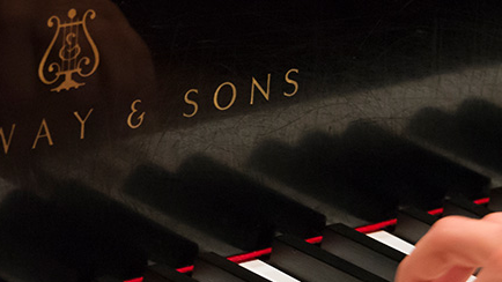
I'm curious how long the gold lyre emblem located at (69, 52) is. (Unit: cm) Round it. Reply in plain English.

At its longest, the gold lyre emblem located at (69, 52) measures roughly 4 centimetres.

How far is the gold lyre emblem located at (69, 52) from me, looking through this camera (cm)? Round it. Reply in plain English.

From where the picture was taken, the gold lyre emblem located at (69, 52) is about 84 centimetres away.

